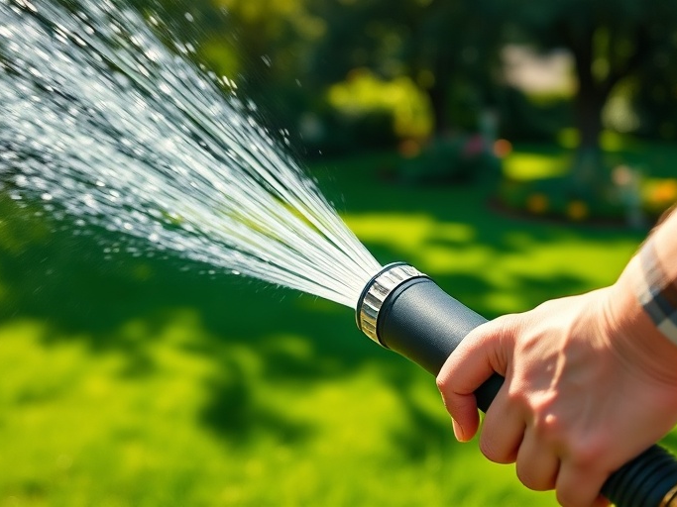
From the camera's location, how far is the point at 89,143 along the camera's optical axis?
8.40 feet

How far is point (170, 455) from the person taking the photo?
3986 millimetres

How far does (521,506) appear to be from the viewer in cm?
359

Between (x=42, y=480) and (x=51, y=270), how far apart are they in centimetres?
111

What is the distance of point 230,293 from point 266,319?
0.70m

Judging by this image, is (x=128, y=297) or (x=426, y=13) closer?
(x=128, y=297)

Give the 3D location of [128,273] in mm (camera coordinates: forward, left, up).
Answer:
(7045, 2085, -202)

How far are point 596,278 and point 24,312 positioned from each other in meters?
5.72

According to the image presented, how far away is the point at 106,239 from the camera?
3075mm

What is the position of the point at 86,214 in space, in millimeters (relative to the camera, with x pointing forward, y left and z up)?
(2705, 959, 149)

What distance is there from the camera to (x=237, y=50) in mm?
3364

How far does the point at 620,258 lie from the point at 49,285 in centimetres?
669

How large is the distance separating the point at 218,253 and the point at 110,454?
2000 mm

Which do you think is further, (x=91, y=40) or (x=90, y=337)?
(x=90, y=337)

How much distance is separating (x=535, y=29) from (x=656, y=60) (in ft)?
11.3

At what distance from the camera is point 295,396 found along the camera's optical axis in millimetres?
4771

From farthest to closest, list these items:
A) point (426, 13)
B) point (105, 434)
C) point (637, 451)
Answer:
point (426, 13)
point (105, 434)
point (637, 451)

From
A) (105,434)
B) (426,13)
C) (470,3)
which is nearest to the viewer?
(105,434)

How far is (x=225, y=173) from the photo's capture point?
2.53 meters

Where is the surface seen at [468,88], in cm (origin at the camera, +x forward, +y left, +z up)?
(2207, -405, 515)

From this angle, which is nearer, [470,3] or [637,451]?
[637,451]

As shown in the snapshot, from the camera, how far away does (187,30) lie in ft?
9.49

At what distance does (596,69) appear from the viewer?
14.5 meters
